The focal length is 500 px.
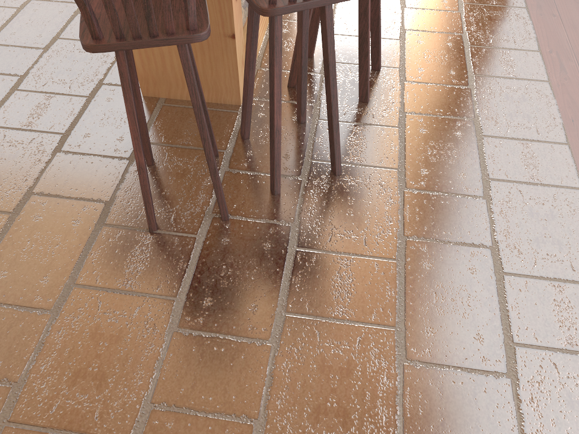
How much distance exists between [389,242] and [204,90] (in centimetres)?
125

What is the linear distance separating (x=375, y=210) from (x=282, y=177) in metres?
0.45

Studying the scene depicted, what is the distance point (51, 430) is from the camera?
1581 mm

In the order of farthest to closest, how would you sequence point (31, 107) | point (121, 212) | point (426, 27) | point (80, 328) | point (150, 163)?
point (426, 27) > point (31, 107) > point (150, 163) > point (121, 212) > point (80, 328)

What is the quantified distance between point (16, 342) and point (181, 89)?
144cm

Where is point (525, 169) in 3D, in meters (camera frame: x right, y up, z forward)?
(1.10, 0.22, 2.34)

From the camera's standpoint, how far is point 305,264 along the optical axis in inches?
78.2

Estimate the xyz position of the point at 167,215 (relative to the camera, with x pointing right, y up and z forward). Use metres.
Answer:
(-0.52, 0.01, 2.15)

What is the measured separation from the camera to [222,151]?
7.87 ft

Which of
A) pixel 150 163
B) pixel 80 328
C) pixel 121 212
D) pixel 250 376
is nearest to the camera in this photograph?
pixel 250 376

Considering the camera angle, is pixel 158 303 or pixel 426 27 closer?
pixel 158 303

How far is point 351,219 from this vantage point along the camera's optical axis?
84.1 inches

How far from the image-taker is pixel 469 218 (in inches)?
84.3

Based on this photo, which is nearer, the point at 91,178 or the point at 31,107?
the point at 91,178

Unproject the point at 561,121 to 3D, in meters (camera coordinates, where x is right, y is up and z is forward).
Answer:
(1.39, 0.49, 2.56)

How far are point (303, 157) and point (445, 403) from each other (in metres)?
1.24

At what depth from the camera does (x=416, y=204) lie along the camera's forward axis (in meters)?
2.19

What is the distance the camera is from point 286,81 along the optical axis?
276 cm

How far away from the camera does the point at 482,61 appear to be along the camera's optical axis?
2896 mm

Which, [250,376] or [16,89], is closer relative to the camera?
[250,376]

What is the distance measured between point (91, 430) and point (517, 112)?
240cm

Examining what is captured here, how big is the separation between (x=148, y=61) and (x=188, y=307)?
1.32m

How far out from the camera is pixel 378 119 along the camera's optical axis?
8.39 feet
